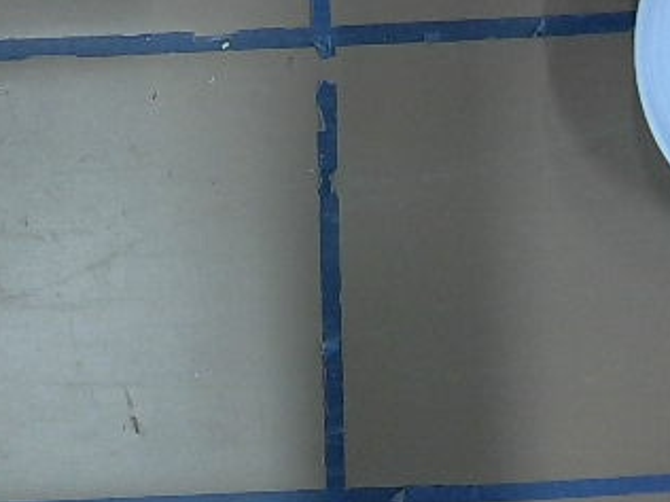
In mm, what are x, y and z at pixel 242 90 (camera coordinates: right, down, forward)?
(-45, -79, 478)

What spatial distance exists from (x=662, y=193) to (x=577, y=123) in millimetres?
57

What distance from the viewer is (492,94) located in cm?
49.3

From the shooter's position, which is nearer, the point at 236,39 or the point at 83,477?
the point at 236,39

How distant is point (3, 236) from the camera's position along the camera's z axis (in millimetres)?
479

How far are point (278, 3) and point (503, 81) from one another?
117 mm

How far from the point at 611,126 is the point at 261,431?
0.234 m

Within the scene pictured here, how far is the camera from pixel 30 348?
1.616 feet

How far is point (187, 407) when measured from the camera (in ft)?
1.669

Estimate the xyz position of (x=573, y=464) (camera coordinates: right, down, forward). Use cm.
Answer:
(12.3, 11.1, 53.9)

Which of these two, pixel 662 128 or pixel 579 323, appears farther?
pixel 579 323

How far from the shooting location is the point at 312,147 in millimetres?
488

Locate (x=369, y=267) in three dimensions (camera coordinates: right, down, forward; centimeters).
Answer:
(1.7, 0.8, 50.5)

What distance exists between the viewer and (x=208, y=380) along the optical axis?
507 mm

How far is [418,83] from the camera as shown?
488 millimetres

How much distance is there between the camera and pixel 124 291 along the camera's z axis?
0.492 meters

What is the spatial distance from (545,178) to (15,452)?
0.999 ft

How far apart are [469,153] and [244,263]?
0.409 ft

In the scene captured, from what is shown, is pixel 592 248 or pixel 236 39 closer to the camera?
pixel 236 39

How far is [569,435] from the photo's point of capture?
0.535 m

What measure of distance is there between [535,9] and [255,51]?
0.451 ft
